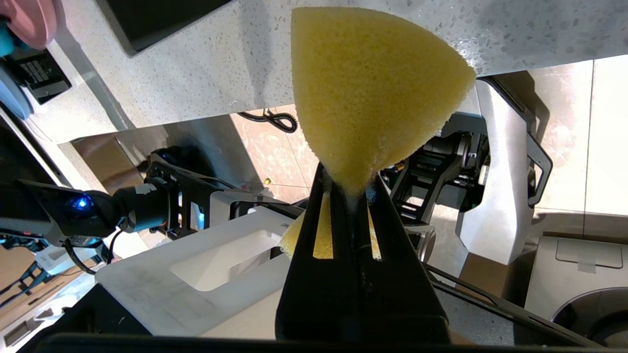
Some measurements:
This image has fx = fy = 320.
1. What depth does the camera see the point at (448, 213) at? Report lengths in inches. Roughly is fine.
Roughly 48 inches from the viewpoint.
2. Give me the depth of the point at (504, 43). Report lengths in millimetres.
It's 176 millimetres away.
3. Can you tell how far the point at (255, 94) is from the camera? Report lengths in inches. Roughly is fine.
Somewhere near 13 inches.
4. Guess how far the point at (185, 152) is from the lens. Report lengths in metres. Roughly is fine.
2.29 metres.
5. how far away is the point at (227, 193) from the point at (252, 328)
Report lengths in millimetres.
I get 283 millimetres.
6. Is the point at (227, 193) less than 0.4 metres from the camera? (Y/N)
N
